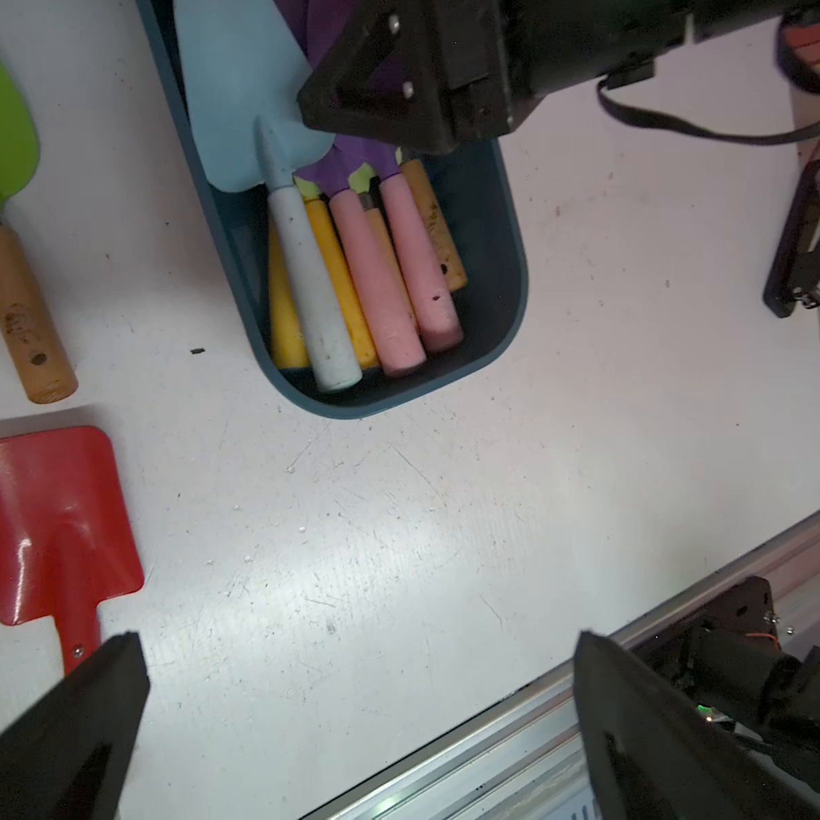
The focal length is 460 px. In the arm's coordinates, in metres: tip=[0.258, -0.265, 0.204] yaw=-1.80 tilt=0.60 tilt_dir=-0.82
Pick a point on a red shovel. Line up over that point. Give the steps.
Red shovel: at (50, 516)
Going straight down, the gripper lands at: (243, 499)
Offset right in the picture ≈ -0.098 m
Offset up in the picture ≈ 0.000 m
Picture right, in the arm's axes = (cos(yaw), sin(yaw)) = (cos(-1.80), sin(-1.80)) = (-0.227, -0.974)
Picture up, in the arm's axes = (-sin(yaw), cos(yaw)) = (0.974, -0.227)
Move = offset right · picture right + offset up · picture up = -0.098 · (-0.227, -0.974) + 0.000 · (0.974, -0.227) = (0.022, 0.095) m
New position = tip + move = (0.258, -0.265) + (0.022, 0.095) = (0.280, -0.170) m
Length of the move = √(0.022² + 0.095²) = 0.098 m
Lined up to begin with (within 0.02 m)? 0.098 ≥ 0.02, so no
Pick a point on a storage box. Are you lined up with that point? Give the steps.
Storage box: at (469, 178)
Going straight down, the gripper lands at: (243, 499)
Offset right in the picture ≈ 0.127 m
Offset up in the picture ≈ 0.181 m
Picture right, in the arm's axes = (cos(yaw), sin(yaw)) = (cos(-1.80), sin(-1.80)) = (-0.227, -0.974)
Picture up, in the arm's axes = (-sin(yaw), cos(yaw)) = (0.974, -0.227)
Move = offset right · picture right + offset up · picture up = 0.127 · (-0.227, -0.974) + 0.181 · (0.974, -0.227) = (0.147, -0.165) m
New position = tip + move = (0.258, -0.265) + (0.147, -0.165) = (0.405, -0.430) m
Length of the move = √(0.147² + (-0.165)²) = 0.221 m
Lined up (within 0.02 m)? 0.221 ≥ 0.02, so no
